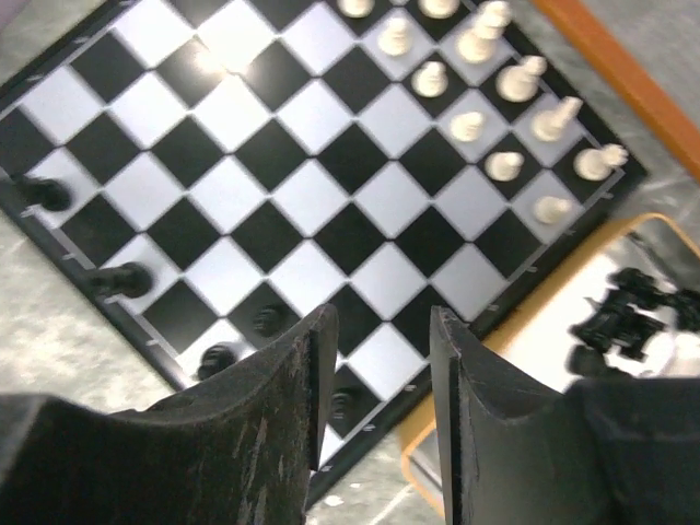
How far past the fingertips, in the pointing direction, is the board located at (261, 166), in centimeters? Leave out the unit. 12.5
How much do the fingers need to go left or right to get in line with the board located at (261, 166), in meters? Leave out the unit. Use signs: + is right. -0.072
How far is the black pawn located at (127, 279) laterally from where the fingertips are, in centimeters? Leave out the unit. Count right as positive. -13.1
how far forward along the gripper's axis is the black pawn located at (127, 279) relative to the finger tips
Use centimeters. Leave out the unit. 6.2
